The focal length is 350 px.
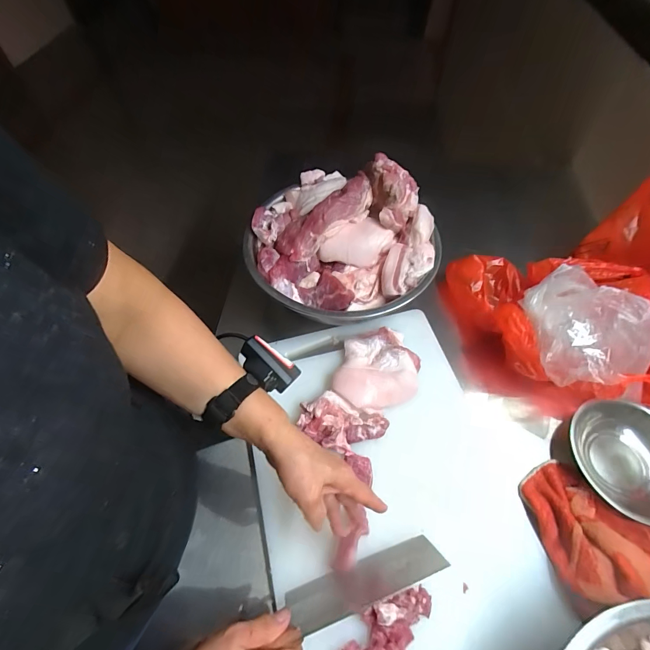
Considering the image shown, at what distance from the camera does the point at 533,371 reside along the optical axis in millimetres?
541

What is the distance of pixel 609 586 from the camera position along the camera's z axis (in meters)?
0.393

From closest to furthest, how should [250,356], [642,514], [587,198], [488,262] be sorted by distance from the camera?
[250,356] → [642,514] → [488,262] → [587,198]

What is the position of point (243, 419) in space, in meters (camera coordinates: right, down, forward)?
(-0.082, 0.094, 0.356)

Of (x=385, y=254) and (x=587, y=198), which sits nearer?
(x=385, y=254)

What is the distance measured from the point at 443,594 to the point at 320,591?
0.150 m

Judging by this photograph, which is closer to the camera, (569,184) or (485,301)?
(485,301)

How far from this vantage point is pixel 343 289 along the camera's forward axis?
0.571 meters

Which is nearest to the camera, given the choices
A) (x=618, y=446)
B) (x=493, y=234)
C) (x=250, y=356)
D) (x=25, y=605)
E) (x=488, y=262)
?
(x=25, y=605)

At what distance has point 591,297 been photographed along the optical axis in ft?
1.599

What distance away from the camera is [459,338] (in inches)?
25.65

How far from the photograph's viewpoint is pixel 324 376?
57.3 cm

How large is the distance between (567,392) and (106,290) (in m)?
0.653

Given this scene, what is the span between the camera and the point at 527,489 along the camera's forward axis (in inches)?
19.11

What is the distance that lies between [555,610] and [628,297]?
1.298 ft

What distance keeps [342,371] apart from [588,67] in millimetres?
995

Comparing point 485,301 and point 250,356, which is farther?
point 485,301

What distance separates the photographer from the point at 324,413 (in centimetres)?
51.8

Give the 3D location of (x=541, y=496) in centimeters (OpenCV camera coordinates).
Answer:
(29.4, 23.2, 47.7)

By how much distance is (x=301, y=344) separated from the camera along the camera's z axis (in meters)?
0.621

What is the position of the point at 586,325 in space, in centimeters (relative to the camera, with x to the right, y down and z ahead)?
(33.1, 0.0, 44.0)

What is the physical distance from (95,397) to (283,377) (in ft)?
0.654

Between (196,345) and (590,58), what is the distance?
3.675 ft
